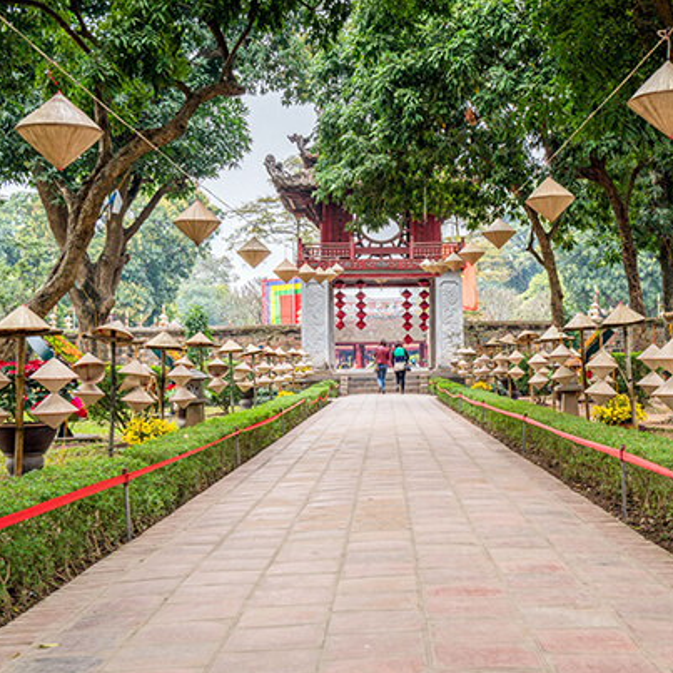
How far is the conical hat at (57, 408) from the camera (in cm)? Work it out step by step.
Edge pixels: (42, 422), (65, 399)
Physical size ~ 27.5 cm
Apparent size = sqrt((65 - 42)**2 + (422 - 399)**2) = 33 px
Focal length ~ 680 px
Depth = focal length * physical size / apparent size = 680 * 27.5 / 33 = 566.7 cm
